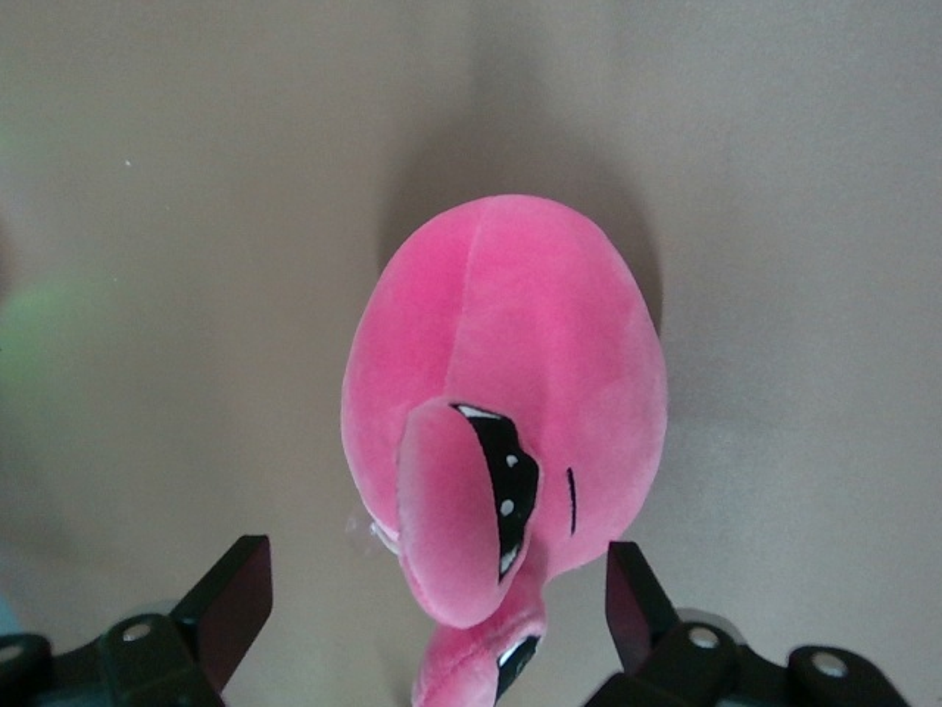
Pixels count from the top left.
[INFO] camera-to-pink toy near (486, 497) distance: 16 cm
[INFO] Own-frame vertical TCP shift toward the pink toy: up
